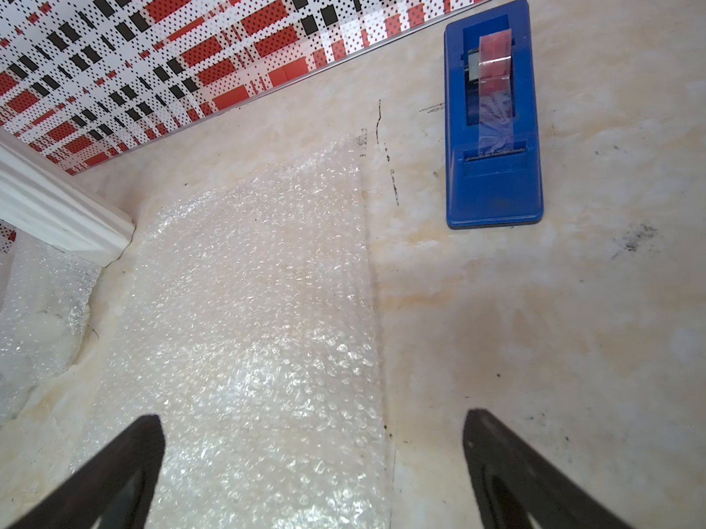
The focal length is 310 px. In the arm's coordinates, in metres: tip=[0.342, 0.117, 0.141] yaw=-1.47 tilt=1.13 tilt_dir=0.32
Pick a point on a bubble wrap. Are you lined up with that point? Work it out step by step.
Bubble wrap: at (242, 352)
Spot straight below the gripper: (399, 472)
Error right in the picture ≈ -0.124 m
Error up in the picture ≈ 0.086 m
Picture right, in the arm's axes = (cos(yaw), sin(yaw)) = (cos(-1.47), sin(-1.47)) = (0.101, -0.995)
Picture up, in the arm's axes = (-sin(yaw), cos(yaw)) = (0.995, 0.101)
Move = error right × picture right + error up × picture up = -0.124 × (0.101, -0.995) + 0.086 × (0.995, 0.101) = (0.073, 0.132) m
Target = tip + move = (0.342, 0.117) + (0.073, 0.132) = (0.415, 0.249) m
Length of the move = √(0.073² + 0.132²) = 0.151 m
Lined up (within 0.02 m)? 0.151 ≥ 0.02, so no
